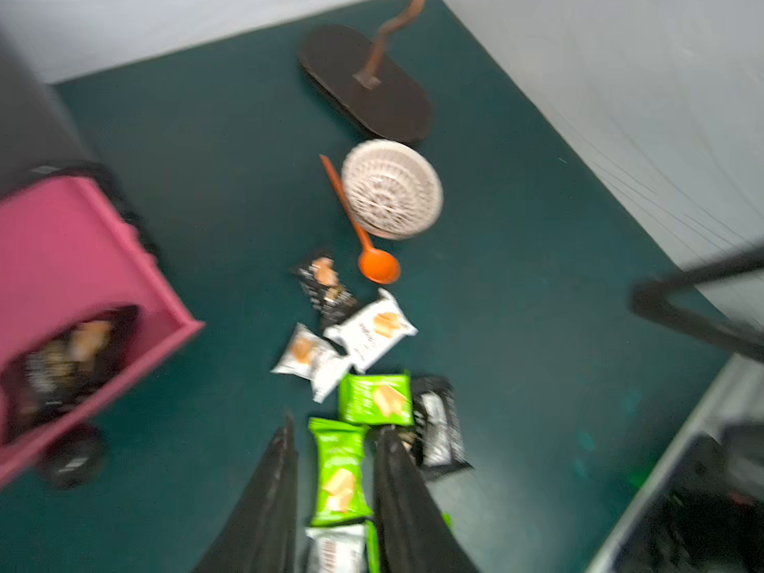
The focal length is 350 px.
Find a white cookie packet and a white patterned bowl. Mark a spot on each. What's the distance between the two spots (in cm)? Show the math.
White cookie packet: pixel (376, 328), depth ~ 36.9 cm
White patterned bowl: pixel (393, 190), depth ~ 41.6 cm
Difference across the image ~ 14.8 cm
Depth difference = 41.6 - 36.9 = 4.7 cm
Straight-line distance = sqrt(difference across the image**2 + depth difference**2) = sqrt(14.8**2 + 4.7**2) = 15.5 cm
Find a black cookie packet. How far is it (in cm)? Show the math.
Location: (331, 297)
Opposite edges: (309, 256), (343, 320)
Apparent span = sqrt((343 - 309)**2 + (320 - 256)**2) = 72 px
Physical span ~ 7.7 cm
Depth = focal length * physical span / apparent span = 350 * 7.7 / 72 = 37.4 cm
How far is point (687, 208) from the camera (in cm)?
48.6
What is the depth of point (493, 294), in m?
0.43
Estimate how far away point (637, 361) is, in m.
0.43
